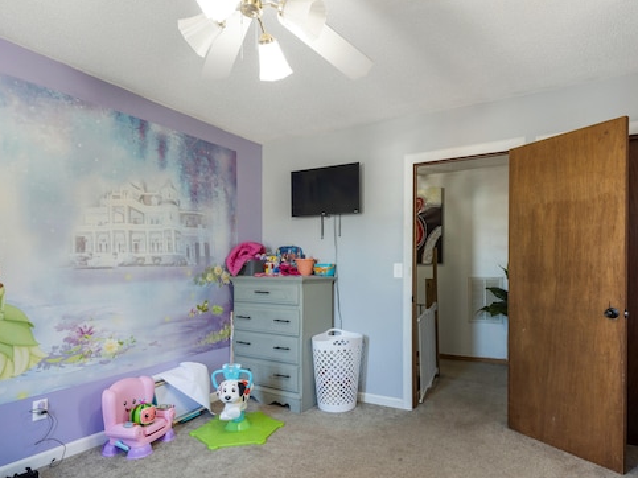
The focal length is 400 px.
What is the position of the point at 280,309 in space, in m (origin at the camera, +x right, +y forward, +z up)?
(-0.29, 3.15, -0.56)

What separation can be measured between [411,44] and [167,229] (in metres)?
2.07

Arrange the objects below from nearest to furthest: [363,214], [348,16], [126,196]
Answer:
[348,16] → [126,196] → [363,214]

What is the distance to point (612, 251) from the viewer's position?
6.60 ft

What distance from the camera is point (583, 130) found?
2.18 metres

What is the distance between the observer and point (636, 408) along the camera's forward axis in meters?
2.28

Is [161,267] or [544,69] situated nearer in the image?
[544,69]

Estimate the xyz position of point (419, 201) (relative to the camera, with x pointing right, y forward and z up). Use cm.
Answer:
(87, 335, 32)

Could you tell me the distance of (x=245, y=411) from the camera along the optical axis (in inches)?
118

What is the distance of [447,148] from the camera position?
292 cm

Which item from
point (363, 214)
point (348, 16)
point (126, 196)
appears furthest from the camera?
point (363, 214)

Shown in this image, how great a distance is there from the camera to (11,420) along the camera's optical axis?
7.22 ft

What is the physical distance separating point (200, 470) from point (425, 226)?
339 cm

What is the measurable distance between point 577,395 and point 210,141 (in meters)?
3.19

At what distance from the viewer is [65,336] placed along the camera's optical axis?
2.43 m

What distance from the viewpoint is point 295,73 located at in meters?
2.45

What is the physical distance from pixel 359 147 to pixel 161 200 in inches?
62.5

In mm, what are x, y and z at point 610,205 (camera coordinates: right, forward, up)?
(1587, 2027, 183)

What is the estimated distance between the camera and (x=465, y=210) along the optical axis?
4.67m

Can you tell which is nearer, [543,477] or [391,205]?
[543,477]

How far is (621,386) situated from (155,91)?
3.34 m

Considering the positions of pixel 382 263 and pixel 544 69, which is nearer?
pixel 544 69

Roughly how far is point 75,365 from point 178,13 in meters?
2.02
